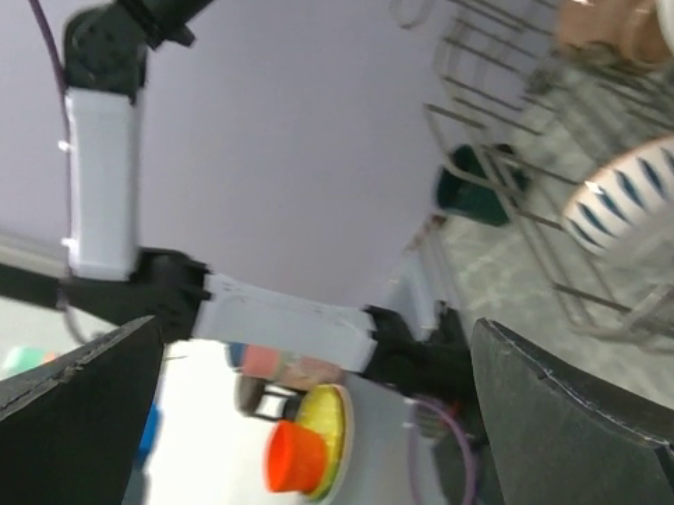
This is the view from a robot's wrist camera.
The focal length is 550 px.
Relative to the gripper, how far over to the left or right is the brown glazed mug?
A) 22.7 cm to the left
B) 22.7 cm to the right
B
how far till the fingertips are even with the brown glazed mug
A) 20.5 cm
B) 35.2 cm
B
